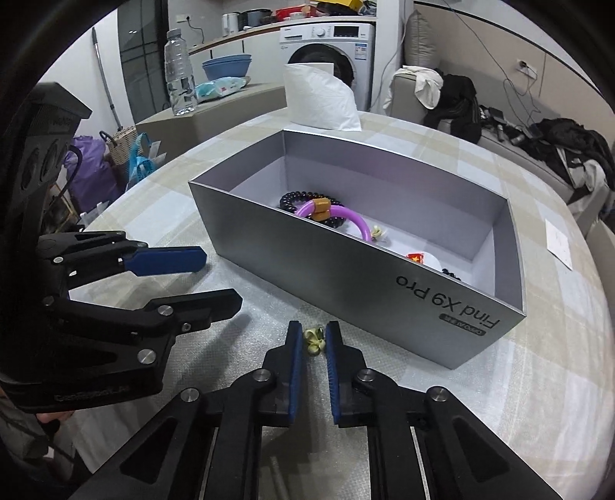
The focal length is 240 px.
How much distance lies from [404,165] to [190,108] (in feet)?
1.61

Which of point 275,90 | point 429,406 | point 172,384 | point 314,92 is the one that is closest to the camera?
point 429,406

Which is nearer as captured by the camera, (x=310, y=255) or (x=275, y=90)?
(x=310, y=255)

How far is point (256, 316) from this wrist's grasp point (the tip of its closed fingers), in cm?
3.7

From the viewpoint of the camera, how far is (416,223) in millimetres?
171

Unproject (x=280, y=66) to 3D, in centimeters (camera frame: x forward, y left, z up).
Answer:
(114.5, 22.7, 133.4)

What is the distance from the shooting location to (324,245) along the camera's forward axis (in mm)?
97

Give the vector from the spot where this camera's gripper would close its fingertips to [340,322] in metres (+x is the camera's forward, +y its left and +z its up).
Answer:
(0.005, -0.014, 0.004)

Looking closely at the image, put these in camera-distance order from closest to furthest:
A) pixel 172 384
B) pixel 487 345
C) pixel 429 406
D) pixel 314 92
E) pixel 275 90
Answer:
pixel 429 406 → pixel 487 345 → pixel 172 384 → pixel 314 92 → pixel 275 90

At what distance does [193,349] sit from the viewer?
0.12 metres

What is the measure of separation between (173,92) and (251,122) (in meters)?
0.20

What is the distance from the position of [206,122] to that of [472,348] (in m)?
0.53

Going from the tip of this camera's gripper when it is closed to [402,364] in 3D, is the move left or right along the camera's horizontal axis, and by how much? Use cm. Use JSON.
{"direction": "right", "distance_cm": 4.7}

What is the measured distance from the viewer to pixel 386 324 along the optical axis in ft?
0.37

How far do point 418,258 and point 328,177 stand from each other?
3.85 inches

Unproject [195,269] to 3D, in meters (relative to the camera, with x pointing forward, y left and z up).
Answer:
(0.154, 0.085, -0.001)

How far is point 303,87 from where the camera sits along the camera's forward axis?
1.053ft

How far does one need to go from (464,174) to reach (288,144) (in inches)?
9.83

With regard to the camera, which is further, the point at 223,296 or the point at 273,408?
the point at 223,296

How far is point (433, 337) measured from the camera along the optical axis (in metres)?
0.10

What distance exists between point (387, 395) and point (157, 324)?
0.297 feet

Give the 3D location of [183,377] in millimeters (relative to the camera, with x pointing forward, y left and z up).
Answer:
(110, 75, -63)

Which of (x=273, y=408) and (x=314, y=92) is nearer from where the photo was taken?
(x=273, y=408)

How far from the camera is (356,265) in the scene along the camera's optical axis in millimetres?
95

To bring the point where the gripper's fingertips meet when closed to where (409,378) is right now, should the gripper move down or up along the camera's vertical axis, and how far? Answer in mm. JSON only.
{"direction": "down", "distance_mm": 24}

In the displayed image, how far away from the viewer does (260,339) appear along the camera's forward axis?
0.419 feet

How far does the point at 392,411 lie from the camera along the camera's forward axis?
60mm
